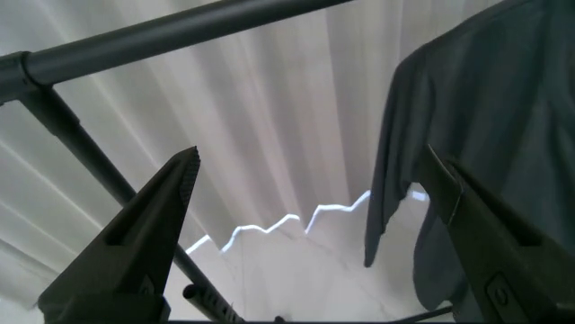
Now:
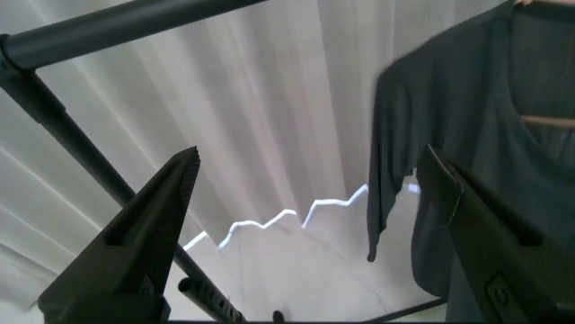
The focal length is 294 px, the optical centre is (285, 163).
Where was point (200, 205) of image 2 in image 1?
[203, 208]
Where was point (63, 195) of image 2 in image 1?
[69, 197]
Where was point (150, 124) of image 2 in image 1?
[156, 128]
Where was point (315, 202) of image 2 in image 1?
[318, 207]
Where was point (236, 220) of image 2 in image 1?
[239, 224]
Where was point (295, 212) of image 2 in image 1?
[298, 217]
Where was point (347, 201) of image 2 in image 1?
[350, 206]
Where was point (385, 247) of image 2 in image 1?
[385, 253]
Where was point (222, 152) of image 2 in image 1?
[227, 156]
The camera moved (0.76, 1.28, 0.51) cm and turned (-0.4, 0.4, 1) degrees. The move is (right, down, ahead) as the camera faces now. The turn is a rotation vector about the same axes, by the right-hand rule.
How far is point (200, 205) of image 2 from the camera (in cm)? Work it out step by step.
In image 1: (203, 208)
Lens distortion: small
Without the rotation = (203, 208) rotated by (0.4, -0.4, -1) degrees = (202, 207)
Disparity in x = 202 - 200 = 2 px, too small to triangulate
Estimated depth ≈ 122.6 cm
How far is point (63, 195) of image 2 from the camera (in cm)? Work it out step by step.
In image 1: (69, 197)
Lens distortion: small
Without the rotation = (69, 197) rotated by (0.4, -0.4, -1) degrees = (67, 199)
Disparity in x = 67 - 63 = 4 px, too small to triangulate
Estimated depth ≈ 104.8 cm
